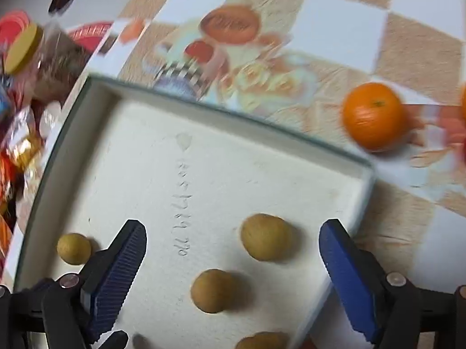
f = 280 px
(1) Set the gripper width for the longan: how wide is it, in inches? Number only.
Solution: 1.1
(2) Camera-to-longan range, in inches? Number only.
Solution: 5.2
